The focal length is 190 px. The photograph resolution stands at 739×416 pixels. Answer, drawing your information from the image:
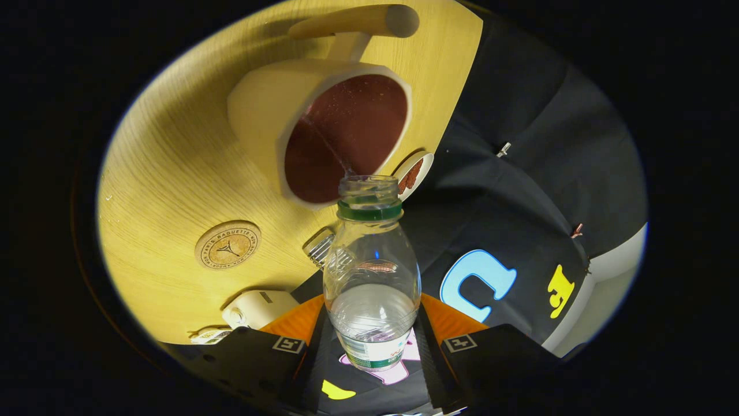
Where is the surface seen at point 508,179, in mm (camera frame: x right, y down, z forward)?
(675, -207, 762)

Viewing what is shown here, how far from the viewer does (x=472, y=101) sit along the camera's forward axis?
0.65 meters

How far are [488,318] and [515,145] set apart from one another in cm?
88.6

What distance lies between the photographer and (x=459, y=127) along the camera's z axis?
0.81 meters

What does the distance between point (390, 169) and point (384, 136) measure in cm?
33.6

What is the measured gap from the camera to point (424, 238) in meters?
0.65

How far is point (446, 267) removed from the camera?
605 mm

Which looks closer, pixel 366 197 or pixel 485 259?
pixel 366 197

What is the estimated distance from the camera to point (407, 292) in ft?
0.31

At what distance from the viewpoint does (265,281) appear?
31.3 cm

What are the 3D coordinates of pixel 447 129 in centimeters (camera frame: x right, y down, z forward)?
(37.6, -50.7, 81.9)

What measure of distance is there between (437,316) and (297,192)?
11.1 centimetres

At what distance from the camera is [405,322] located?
3.72 inches

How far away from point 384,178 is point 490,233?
0.75 m

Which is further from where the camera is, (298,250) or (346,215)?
(298,250)

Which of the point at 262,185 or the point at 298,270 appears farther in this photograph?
the point at 298,270

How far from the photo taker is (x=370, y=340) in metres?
0.09

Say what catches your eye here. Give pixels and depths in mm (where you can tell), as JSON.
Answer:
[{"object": "cup", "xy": [323, 130]}, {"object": "clear bottle", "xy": [371, 277]}, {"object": "small dish", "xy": [414, 173]}, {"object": "counter", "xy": [167, 173]}, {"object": "round coaster", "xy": [227, 245], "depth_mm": 171}]
